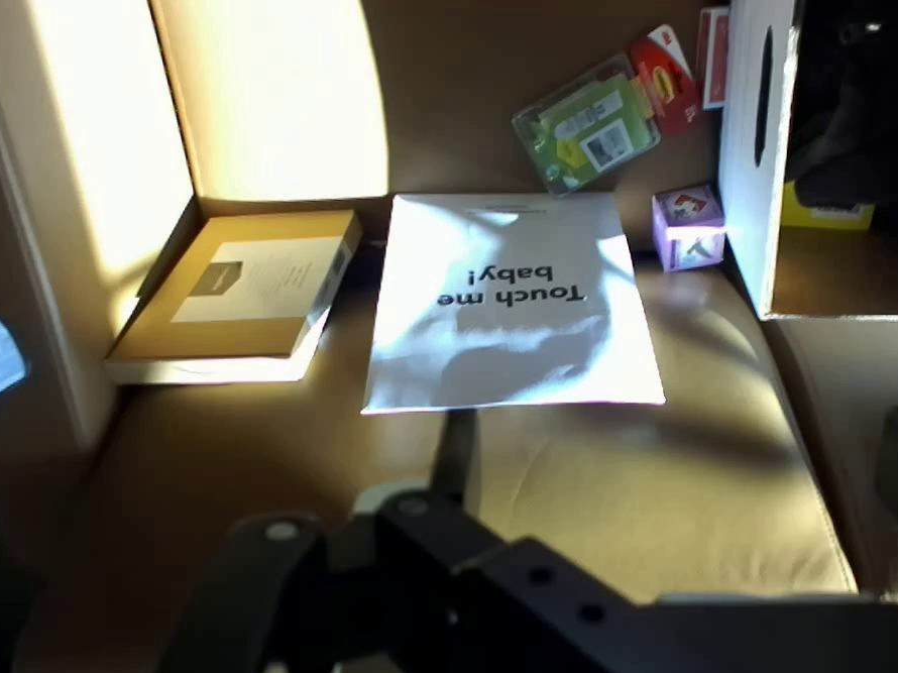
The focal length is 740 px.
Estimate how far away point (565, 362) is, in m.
0.59
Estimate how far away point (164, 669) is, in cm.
8.3
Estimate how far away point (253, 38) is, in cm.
69.8
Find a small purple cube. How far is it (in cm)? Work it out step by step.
Pixel: (687, 208)
Edge pixels: (682, 188), (695, 266)
Apparent span = √((695 − 682)² + (266 − 188)²) = 79 px
Actual span ≈ 8.5 cm
Distance from the camera = focal length × actual span / apparent span = 740 × 8.5 / 79 = 79.6 cm
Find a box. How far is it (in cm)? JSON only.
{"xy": [225, 329], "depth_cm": 64.1}
